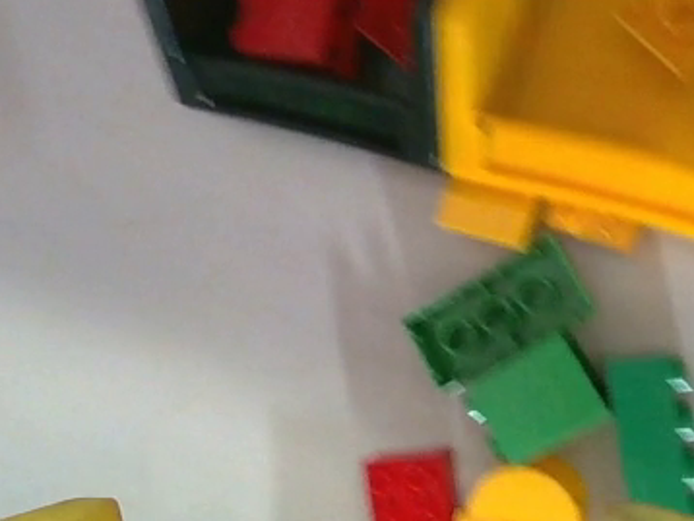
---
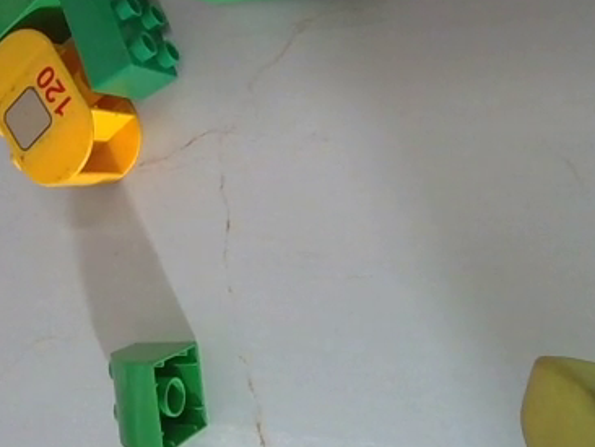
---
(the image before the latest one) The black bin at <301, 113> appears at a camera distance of 0.294 m.
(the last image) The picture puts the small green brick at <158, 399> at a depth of 0.219 m.
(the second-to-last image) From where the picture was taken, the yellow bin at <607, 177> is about 0.244 m away.
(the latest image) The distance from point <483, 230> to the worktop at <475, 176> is 0.016 m.
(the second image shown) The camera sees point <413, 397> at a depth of 0.215 m.
